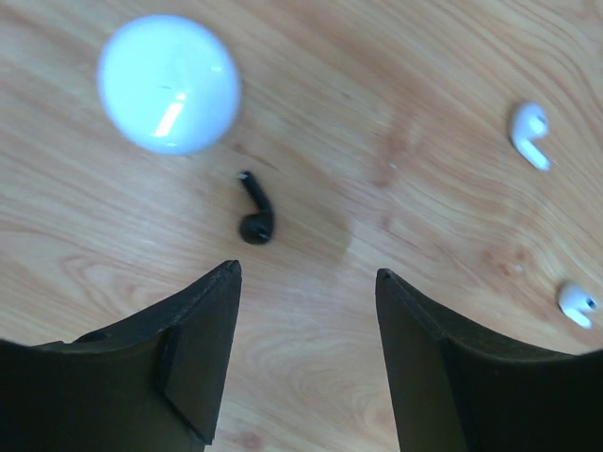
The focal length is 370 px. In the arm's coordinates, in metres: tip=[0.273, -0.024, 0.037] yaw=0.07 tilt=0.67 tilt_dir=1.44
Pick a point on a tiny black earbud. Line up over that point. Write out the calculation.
Tiny black earbud: pixel (256, 228)
Where the gripper would land: (297, 255)
Gap right in the image ≈ -0.019 m
Gap up in the image ≈ 0.015 m
Image right, in the arm's axes = (cos(yaw), sin(yaw)) = (cos(0.07), sin(0.07)) = (0.998, 0.070)
Image up, in the arm's axes = (-sin(yaw), cos(yaw)) = (-0.070, 0.998)
Move = gap right × image right + gap up × image up = -0.019 × (0.998, 0.070) + 0.015 × (-0.070, 0.998) = (-0.020, 0.014) m
Target = tip + move = (0.273, -0.024) + (-0.020, 0.014) = (0.253, -0.010) m
Length of the move = √((-0.020)² + 0.014²) = 0.024 m
Lined up before moving (within 0.02 m)? 0.024 ≥ 0.02, so no
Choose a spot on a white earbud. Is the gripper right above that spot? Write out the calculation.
White earbud: pixel (530, 122)
Where the gripper would land: (297, 255)
Gap right in the image ≈ 0.103 m
Gap up in the image ≈ 0.064 m
Image right, in the arm's axes = (cos(yaw), sin(yaw)) = (cos(0.07), sin(0.07)) = (0.998, 0.070)
Image up, in the arm's axes = (-sin(yaw), cos(yaw)) = (-0.070, 0.998)
Move = gap right × image right + gap up × image up = 0.103 × (0.998, 0.070) + 0.064 × (-0.070, 0.998) = (0.098, 0.071) m
Target = tip + move = (0.273, -0.024) + (0.098, 0.071) = (0.371, 0.047) m
Length of the move = √(0.098² + 0.071²) = 0.121 m
Lined up (within 0.02 m)? 0.121 ≥ 0.02, so no
